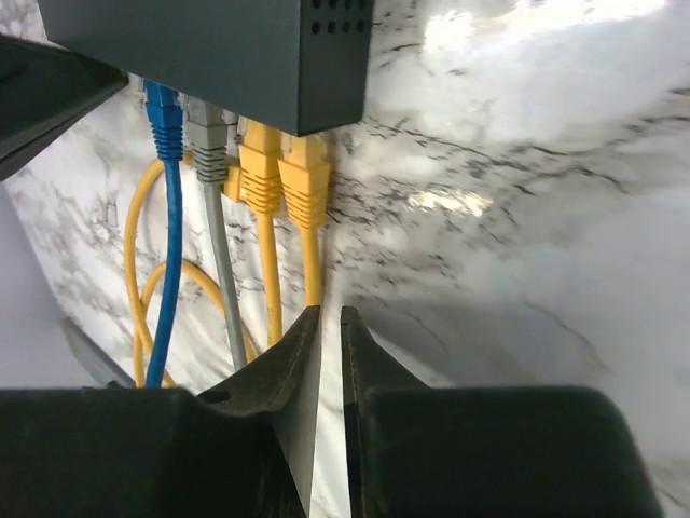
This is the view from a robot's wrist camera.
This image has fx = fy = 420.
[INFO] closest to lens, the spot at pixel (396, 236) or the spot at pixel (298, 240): the spot at pixel (396, 236)
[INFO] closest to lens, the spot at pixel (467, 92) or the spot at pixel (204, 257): the spot at pixel (467, 92)
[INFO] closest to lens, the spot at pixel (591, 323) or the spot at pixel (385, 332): the spot at pixel (591, 323)
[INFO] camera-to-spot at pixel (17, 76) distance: 17.9 cm
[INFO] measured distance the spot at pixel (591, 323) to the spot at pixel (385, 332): 6.7 cm
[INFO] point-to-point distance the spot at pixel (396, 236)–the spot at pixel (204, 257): 13.0 cm
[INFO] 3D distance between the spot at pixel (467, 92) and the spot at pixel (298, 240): 8.4 cm
